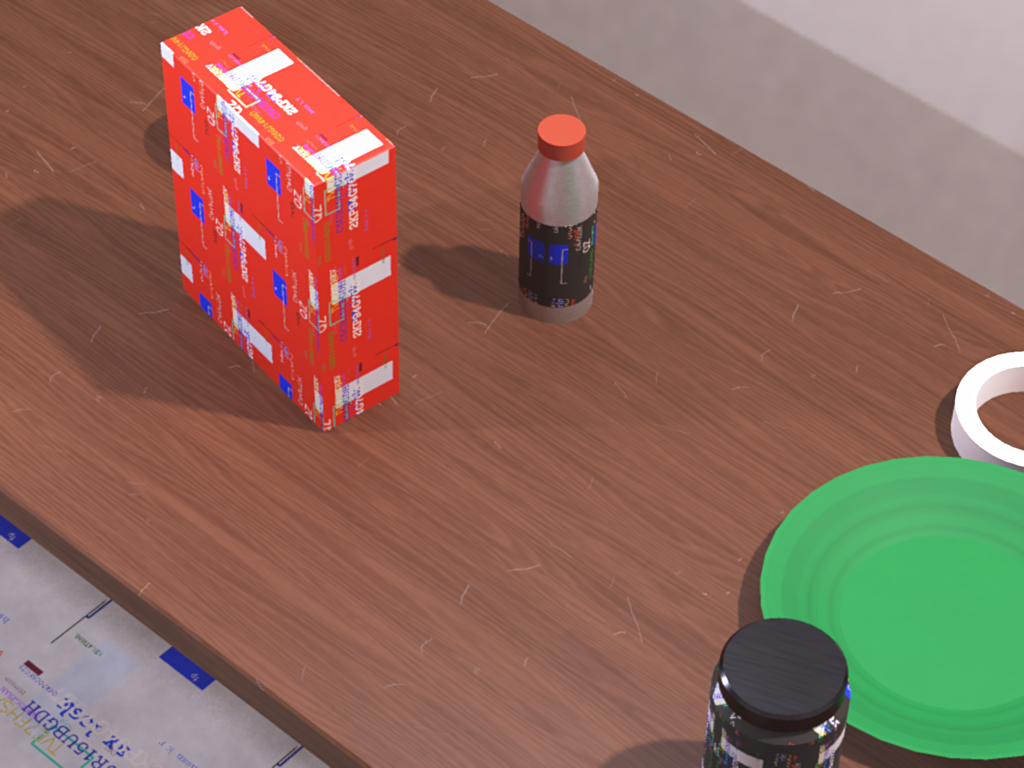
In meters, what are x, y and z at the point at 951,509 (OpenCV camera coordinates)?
(0.271, 0.077, 1.745)

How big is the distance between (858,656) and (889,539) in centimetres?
9.4

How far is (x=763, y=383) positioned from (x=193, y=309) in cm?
37.7

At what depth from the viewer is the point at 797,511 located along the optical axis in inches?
67.91

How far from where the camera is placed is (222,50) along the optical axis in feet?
5.652

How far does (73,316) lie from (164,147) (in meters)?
0.173

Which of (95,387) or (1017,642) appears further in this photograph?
(95,387)

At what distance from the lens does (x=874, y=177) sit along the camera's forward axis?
2.328 metres

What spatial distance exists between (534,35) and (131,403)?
454 millimetres

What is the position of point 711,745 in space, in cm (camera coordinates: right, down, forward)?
(10.9, 19.8, 155.0)

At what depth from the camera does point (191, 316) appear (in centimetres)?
186.3

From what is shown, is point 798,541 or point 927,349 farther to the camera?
point 927,349

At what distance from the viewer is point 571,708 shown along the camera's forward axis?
1.648m

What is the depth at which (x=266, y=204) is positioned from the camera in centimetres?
170.7

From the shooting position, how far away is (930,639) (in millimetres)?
1682

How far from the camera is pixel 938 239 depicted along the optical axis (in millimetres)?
2317

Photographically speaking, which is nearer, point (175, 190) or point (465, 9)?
point (175, 190)
